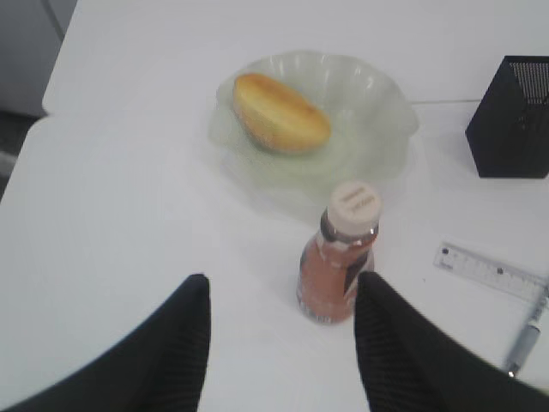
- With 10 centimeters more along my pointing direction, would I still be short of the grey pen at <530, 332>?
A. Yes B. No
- A
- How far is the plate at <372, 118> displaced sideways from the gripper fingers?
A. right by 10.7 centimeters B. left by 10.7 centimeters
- A
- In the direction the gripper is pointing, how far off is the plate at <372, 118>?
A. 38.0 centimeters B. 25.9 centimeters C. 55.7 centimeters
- A
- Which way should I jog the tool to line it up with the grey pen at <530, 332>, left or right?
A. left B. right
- B
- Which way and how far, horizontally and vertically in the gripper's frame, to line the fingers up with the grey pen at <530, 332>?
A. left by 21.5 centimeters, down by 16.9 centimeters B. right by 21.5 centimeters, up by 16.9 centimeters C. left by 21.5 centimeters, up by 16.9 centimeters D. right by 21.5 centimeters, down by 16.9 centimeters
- D
